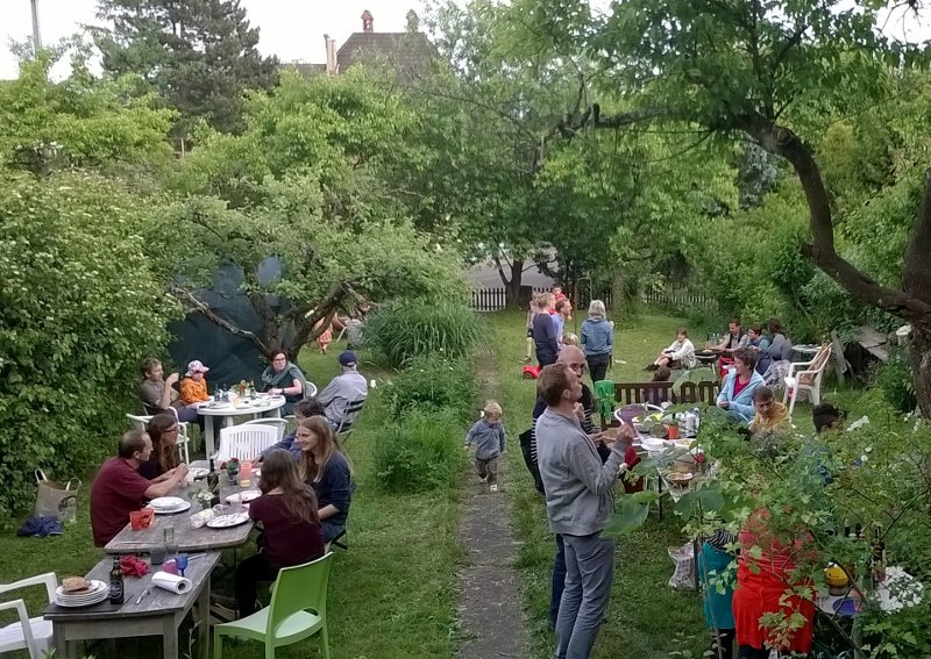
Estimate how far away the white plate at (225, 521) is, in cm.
541.0
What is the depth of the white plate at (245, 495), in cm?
590.6
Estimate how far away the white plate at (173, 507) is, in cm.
572.7
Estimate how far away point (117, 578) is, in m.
4.37
